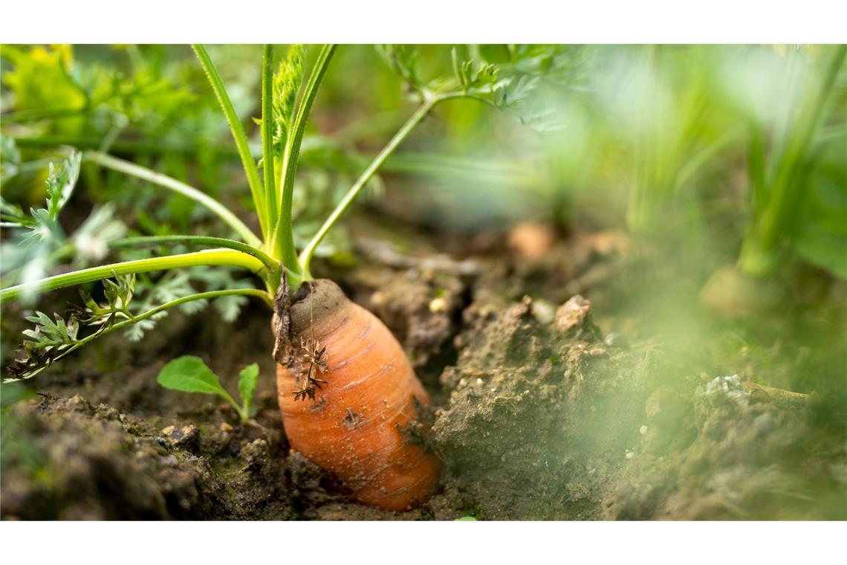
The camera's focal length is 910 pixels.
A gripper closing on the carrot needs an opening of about 39 mm.
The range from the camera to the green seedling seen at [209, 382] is 260 mm.
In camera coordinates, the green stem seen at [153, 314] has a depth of 230 mm.
